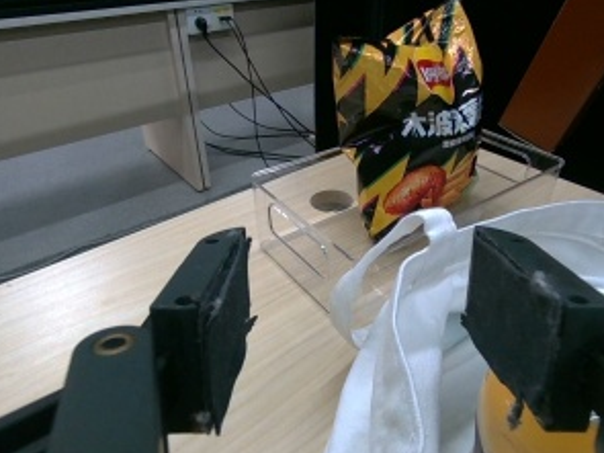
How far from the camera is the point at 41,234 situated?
5.282 ft

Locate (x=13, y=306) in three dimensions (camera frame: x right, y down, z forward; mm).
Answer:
(-241, 67, 382)

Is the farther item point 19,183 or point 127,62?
point 19,183

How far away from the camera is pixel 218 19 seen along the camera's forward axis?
1526 mm

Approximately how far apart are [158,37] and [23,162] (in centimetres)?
105.7

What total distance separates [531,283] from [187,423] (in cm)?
6.5

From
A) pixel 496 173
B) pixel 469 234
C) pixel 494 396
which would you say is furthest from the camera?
pixel 496 173

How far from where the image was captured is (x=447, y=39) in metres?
0.385

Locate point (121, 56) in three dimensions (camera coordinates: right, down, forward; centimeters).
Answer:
(-56.4, -53.5, 142.3)

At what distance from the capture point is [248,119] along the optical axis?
232.9 cm

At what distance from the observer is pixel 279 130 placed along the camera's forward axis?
7.311ft

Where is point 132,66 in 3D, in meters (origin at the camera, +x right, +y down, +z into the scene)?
(-0.545, -0.514, 1.456)

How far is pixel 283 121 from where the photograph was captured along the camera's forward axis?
2.299 metres

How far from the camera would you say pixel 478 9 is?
3.601 ft

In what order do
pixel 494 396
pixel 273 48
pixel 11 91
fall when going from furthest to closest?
pixel 273 48 > pixel 11 91 > pixel 494 396

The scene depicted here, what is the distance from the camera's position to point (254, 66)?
1.708 metres

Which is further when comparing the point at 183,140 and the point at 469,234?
the point at 183,140

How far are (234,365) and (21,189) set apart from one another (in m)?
2.120

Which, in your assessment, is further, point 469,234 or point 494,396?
point 469,234

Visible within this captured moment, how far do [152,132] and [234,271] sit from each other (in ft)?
6.837

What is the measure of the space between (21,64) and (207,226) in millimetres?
1140

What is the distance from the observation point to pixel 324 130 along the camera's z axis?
161.3 centimetres

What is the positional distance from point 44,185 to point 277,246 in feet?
5.973
